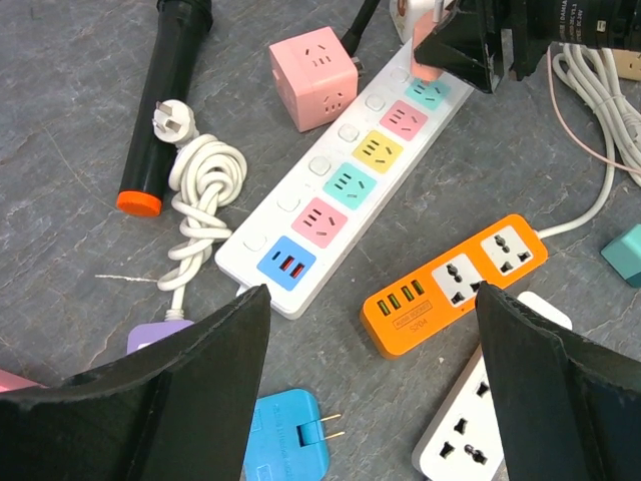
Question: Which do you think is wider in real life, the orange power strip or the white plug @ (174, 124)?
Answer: The orange power strip

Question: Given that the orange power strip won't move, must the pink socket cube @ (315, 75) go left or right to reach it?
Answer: Right

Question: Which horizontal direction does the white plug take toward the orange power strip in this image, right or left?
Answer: Right

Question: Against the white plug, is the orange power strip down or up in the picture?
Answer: Down

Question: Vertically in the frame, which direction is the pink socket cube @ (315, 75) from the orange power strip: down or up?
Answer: Up

